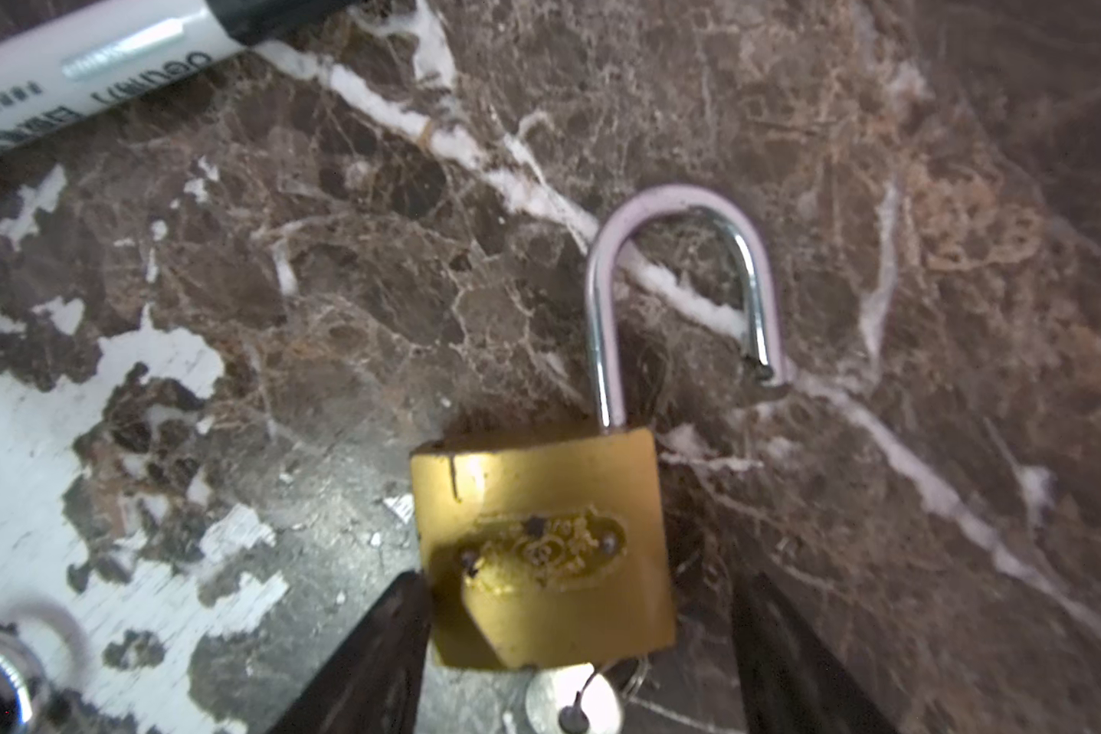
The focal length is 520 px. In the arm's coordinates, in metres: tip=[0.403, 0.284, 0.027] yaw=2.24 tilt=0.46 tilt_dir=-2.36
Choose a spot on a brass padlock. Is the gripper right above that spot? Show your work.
Brass padlock: pixel (542, 545)
Spot straight below the gripper: (571, 598)
Error right in the picture ~ -0.005 m
Error up in the picture ~ 0.009 m
Picture right, in the arm's axes = (cos(yaw), sin(yaw)) = (cos(2.24), sin(2.24)) = (-0.620, 0.784)
Picture up, in the arm's axes = (-sin(yaw), cos(yaw)) = (-0.784, -0.620)
Move = error right * picture right + error up * picture up = -0.005 * (-0.620, 0.784) + 0.009 * (-0.784, -0.620) = (-0.004, -0.009) m
Goal = tip + move = (0.403, 0.284) + (-0.004, -0.009) = (0.399, 0.275) m
Distance to move = sqrt((-0.004)**2 + (-0.009)**2) = 0.010 m
Lined up (within 0.02 m)? 0.010 < 0.02, so yes
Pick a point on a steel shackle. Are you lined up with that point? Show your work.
Steel shackle: pixel (675, 197)
Spot straight below the gripper: (571, 598)
Error right in the picture ~ 0.021 m
Error up in the picture ~ 0.070 m
Picture right, in the arm's axes = (cos(yaw), sin(yaw)) = (cos(2.24), sin(2.24)) = (-0.620, 0.784)
Picture up, in the arm's axes = (-sin(yaw), cos(yaw)) = (-0.784, -0.620)
Move = error right * picture right + error up * picture up = 0.021 * (-0.620, 0.784) + 0.070 * (-0.784, -0.620) = (-0.068, -0.027) m
Goal = tip + move = (0.403, 0.284) + (-0.068, -0.027) = (0.335, 0.257) m
Distance to move = sqrt((-0.068)**2 + (-0.027)**2) = 0.073 m
Lined up (within 0.02 m)? 0.073 >= 0.02, so no
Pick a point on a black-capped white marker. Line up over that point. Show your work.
Black-capped white marker: pixel (175, 24)
Spot straight below the gripper: (571, 598)
Error right in the picture ~ -0.076 m
Error up in the picture ~ 0.102 m
Picture right, in the arm's axes = (cos(yaw), sin(yaw)) = (cos(2.24), sin(2.24)) = (-0.620, 0.784)
Picture up, in the arm's axes = (-sin(yaw), cos(yaw)) = (-0.784, -0.620)
Move = error right * picture right + error up * picture up = -0.076 * (-0.620, 0.784) + 0.102 * (-0.784, -0.620) = (-0.033, -0.123) m
Goal = tip + move = (0.403, 0.284) + (-0.033, -0.123) = (0.370, 0.161) m
Distance to move = sqrt((-0.033)**2 + (-0.123)**2) = 0.127 m
Already lined up (within 0.02 m)? 0.127 >= 0.02, so no
